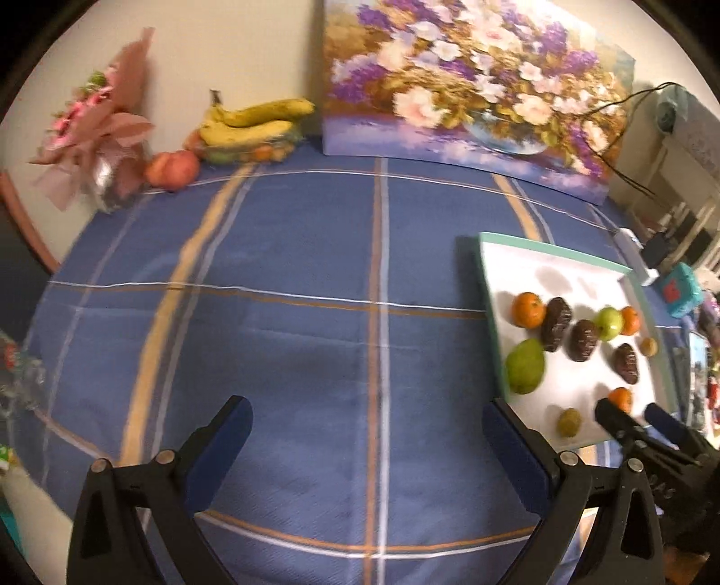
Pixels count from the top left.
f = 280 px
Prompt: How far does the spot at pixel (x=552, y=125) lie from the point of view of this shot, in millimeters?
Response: Approximately 312 millimeters.

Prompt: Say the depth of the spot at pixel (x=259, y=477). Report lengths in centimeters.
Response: It's 17.3 centimeters away.

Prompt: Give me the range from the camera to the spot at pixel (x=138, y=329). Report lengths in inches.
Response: I'd say 9.0 inches.

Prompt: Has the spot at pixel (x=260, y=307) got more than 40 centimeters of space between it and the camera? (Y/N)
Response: N

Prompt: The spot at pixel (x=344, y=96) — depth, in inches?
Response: That's 13.0 inches.

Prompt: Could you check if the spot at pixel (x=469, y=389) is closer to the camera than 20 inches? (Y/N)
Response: Y

